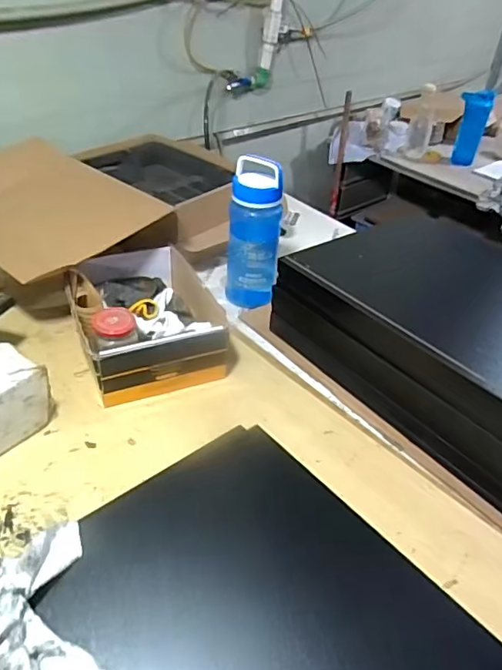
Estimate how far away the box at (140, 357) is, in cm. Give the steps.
Edge pixels: (80, 345), (223, 309)
Physical span ≈ 25.6 cm
Apparent span = √((223 − 80)² + (345 − 309)²) = 147 px
Focal length ≈ 540 px
Distance from the camera = focal length × physical span / apparent span = 540 × 25.6 / 147 = 94.0 cm
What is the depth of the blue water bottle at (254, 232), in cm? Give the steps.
Edge pixels: (257, 155), (250, 309)
Physical span ≈ 29.7 cm
Apparent span = √((257 − 250)² + (309 − 155)²) = 154 px
Distance from the camera = focal length × physical span / apparent span = 540 × 29.7 / 154 = 104.1 cm
